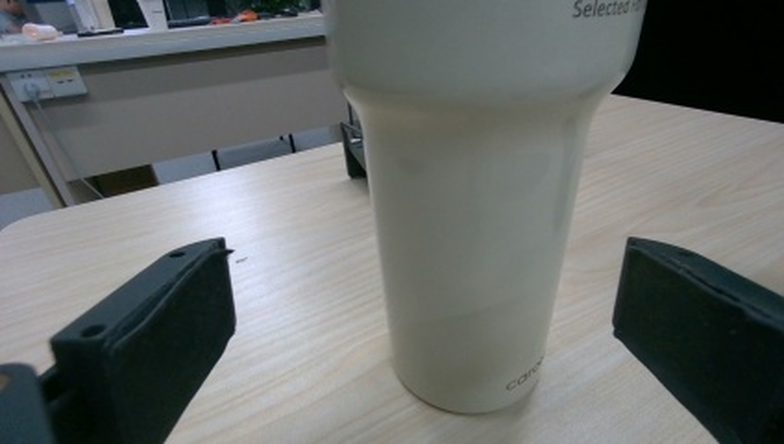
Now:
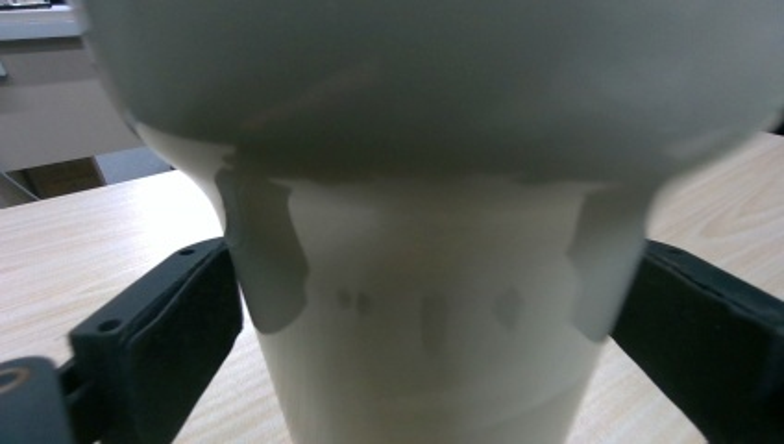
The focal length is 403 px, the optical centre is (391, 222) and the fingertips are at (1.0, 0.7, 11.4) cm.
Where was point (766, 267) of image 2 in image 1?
[749, 228]
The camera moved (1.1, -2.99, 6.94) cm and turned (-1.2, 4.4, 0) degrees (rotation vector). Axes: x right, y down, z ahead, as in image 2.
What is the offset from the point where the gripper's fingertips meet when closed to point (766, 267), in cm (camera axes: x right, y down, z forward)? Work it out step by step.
Match in image 1: (749, 228)
Lens distortion: small
With the camera's turn undone = (749, 228) rotated by (1.2, -4.4, 0) degrees = (697, 219)
Parallax in x = 697 − 766 = -69 px
Pixels from centre = 697 − 391 = 306 px
Depth = (focal length × move right − pixels from centre × move ahead) ÷ parallax = (403 × 1.1 − 306 × 6.94) ÷ (-69) = (443.3 − 2123.64) ÷ (-69) = -1680.34 ÷ (-69) = 24.4 cm
Right of the camera ≈ 22.9 cm
Down from the camera ≈ 2.7 cm
Offset = (right, down, depth) − fingertips = (22.9, 2.7, 24.4) − (1.0, 0.7, 11.4) = (21.9, 2.0, 13.0) cm
Is that point where the fingertips would close? no
